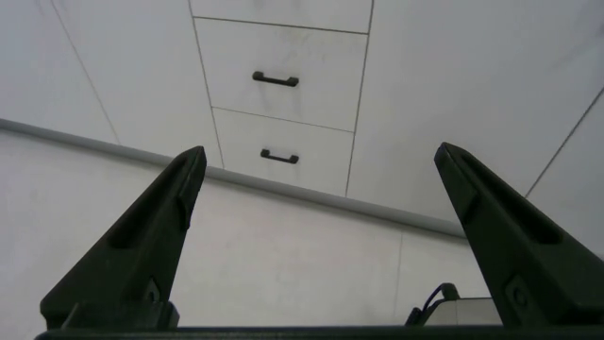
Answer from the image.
- Is the point at (85, 90) less than 50 centimetres away from where the picture was taken? Yes or no?
= No.
- Is the point at (90, 232) less than 150 centimetres away from where the picture was taken? Yes or no?
= Yes.
- Is the point at (534, 77) less than 120 centimetres away from where the picture was taken? Yes or no?
= Yes.
- Is the point at (249, 243) less than 60 centimetres away from where the picture was taken? Yes or no?
= No.
- Is the point at (84, 135) less than 140 centimetres away from where the picture was taken? Yes or no?
= Yes.
- Is the point at (449, 235) less than 210 centimetres away from where the picture was taken? Yes or no?
= Yes.
- Say the depth of the point at (580, 63). [cm] Digits only.
= 51.3
- How far would I have to move to get from the point at (249, 243) to the point at (580, 63) in a straight line? [cm] Digits only.
= 79.0
